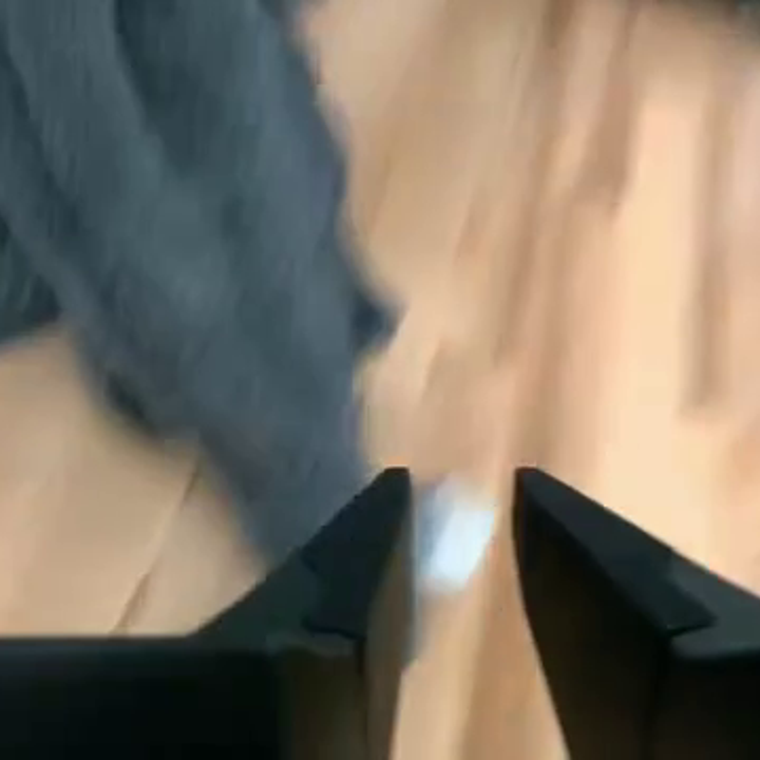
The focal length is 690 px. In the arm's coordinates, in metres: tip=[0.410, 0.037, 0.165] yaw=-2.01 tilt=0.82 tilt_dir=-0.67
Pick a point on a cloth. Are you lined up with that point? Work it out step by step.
Cloth: pixel (17, 165)
Spot straight below the gripper: (335, 617)
Gap right in the image ≈ -0.113 m
Gap up in the image ≈ 0.121 m
Image right, in the arm's axes = (cos(yaw), sin(yaw)) = (cos(-2.01), sin(-2.01)) = (-0.425, -0.905)
Image up, in the arm's axes = (-sin(yaw), cos(yaw)) = (0.905, -0.425)
Move = gap right × image right + gap up × image up = -0.113 × (-0.425, -0.905) + 0.121 × (0.905, -0.425) = (0.158, 0.051) m
New position = tip + move = (0.410, 0.037) + (0.158, 0.051) = (0.568, 0.088) m
Length of the move = √(0.158² + 0.051²) = 0.166 m
Lined up (within 0.02 m)? 0.166 ≥ 0.02, so no
